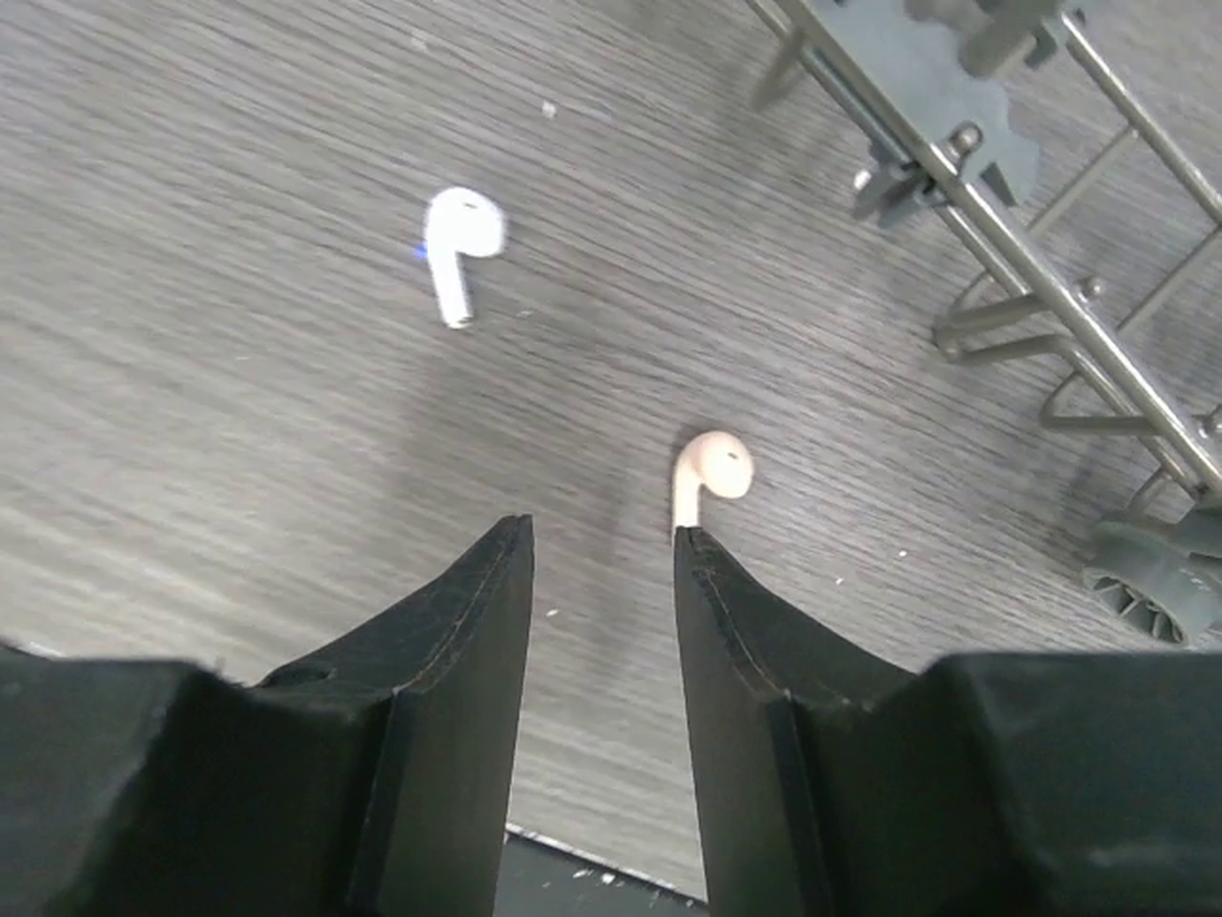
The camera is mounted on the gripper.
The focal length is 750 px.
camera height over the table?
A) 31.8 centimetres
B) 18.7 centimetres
B) 18.7 centimetres
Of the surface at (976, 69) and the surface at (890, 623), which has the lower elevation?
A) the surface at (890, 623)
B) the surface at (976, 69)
A) the surface at (890, 623)
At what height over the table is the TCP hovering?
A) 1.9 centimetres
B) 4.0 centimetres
B) 4.0 centimetres
